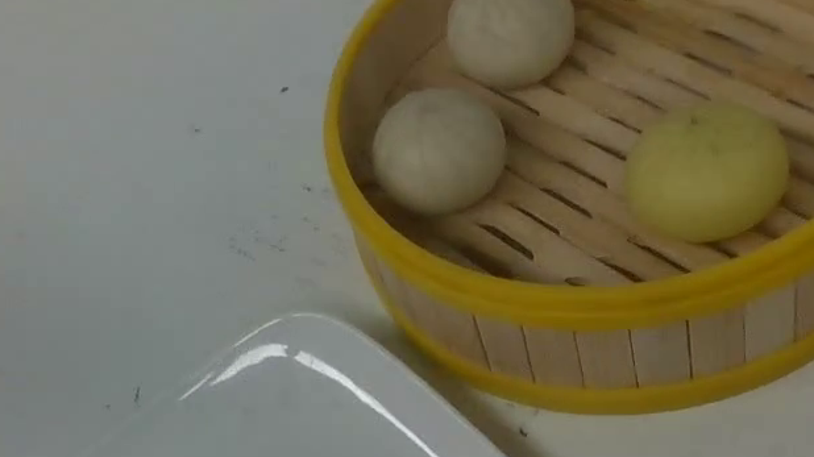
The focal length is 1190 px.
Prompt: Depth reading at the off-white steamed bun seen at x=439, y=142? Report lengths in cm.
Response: About 44.4 cm.

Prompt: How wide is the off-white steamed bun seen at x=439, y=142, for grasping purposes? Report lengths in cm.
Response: Something like 5.0 cm.

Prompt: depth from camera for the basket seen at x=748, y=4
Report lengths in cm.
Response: Estimated at 48.4 cm.

